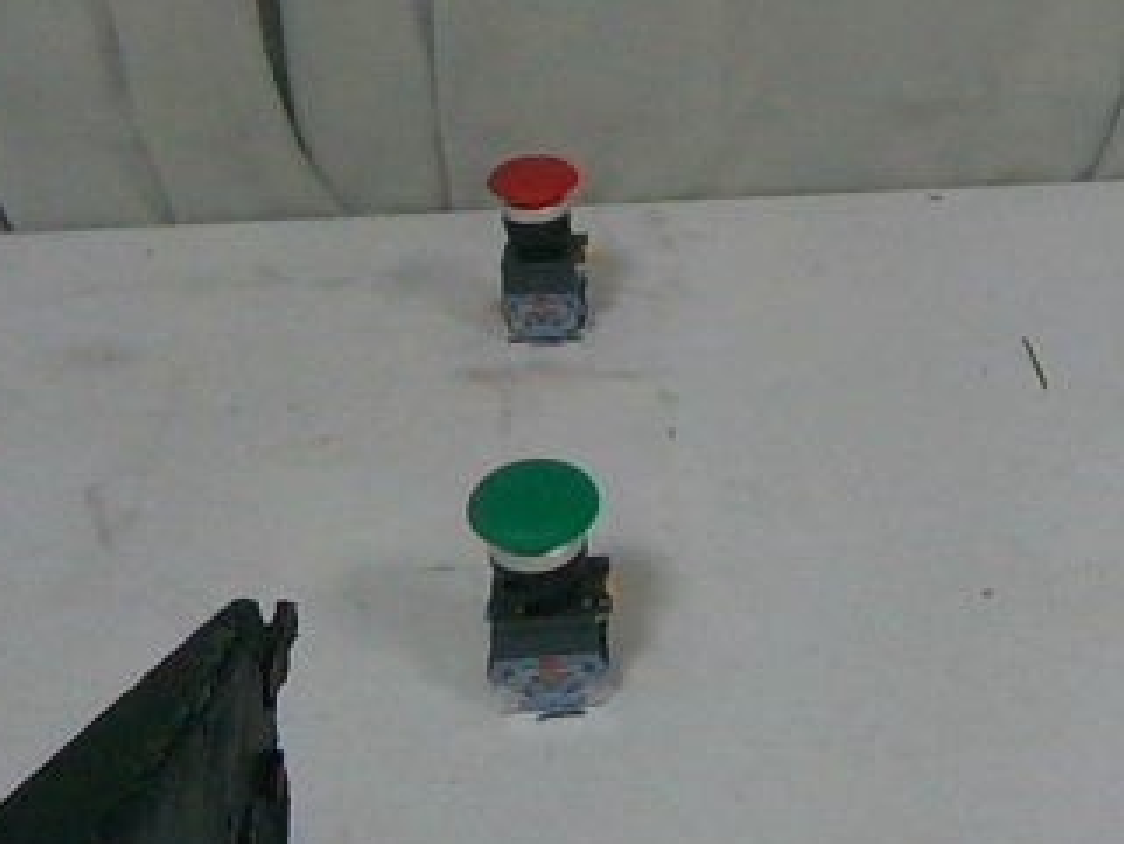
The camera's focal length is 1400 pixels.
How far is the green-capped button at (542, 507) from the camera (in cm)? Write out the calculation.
Physical size ≈ 3.8 cm
Endpoints: (467, 507), (597, 507)
Apparent size = 597 - 467 = 130 px
Depth = focal length × physical size / apparent size = 1400 × 3.8 / 130 = 40.9 cm
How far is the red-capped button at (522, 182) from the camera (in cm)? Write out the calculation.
Physical size ≈ 3.7 cm
Endpoints: (488, 182), (576, 182)
Apparent size = 576 - 488 = 88 px
Depth = focal length × physical size / apparent size = 1400 × 3.7 / 88 = 58.9 cm
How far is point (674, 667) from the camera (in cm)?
45.1
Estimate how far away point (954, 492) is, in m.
0.523
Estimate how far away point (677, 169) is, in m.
0.709
